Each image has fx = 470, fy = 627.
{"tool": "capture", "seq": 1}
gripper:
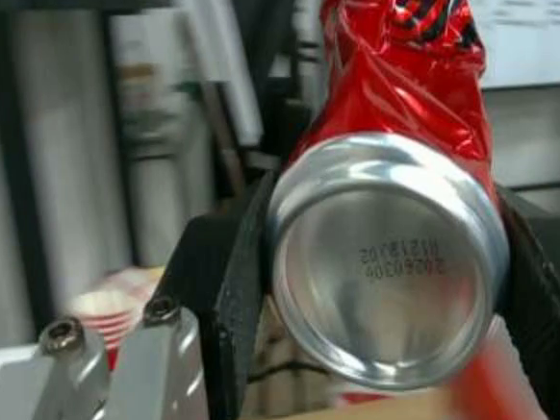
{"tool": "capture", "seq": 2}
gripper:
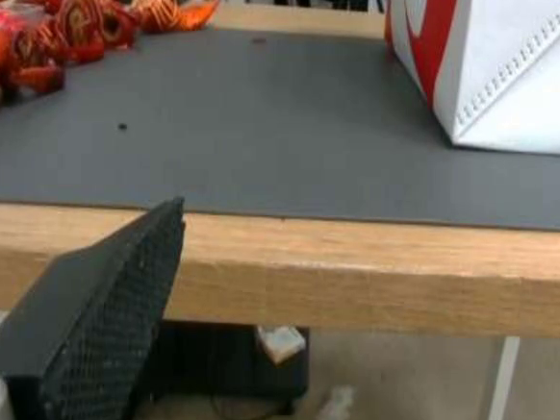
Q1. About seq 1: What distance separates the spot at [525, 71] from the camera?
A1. 94.4 in.

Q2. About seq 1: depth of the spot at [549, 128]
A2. 105.2 in.

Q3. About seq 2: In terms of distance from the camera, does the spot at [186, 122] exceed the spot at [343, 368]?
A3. No.

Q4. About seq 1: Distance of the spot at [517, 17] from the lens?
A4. 90.4 in.

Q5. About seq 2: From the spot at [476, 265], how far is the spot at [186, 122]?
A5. 7.8 in.

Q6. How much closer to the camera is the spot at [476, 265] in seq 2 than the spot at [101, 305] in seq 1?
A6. 34.6 in.

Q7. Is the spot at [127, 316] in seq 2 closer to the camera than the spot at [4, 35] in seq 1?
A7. Yes.

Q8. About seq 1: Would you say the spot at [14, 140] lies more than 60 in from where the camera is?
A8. No.

